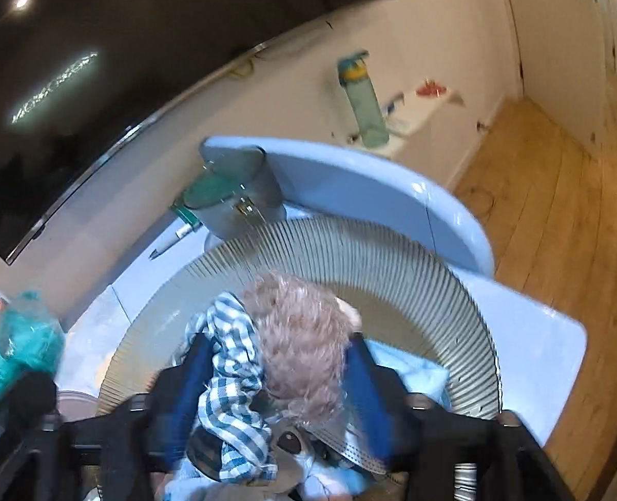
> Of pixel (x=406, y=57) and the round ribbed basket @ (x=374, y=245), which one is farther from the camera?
pixel (x=406, y=57)
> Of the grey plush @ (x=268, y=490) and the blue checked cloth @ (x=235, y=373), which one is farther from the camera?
grey plush
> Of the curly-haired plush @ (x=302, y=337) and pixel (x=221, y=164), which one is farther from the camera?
pixel (x=221, y=164)
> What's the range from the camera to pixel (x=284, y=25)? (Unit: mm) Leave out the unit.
431
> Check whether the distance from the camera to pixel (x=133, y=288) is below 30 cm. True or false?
False
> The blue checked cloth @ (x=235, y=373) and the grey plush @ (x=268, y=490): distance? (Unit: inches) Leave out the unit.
4.3
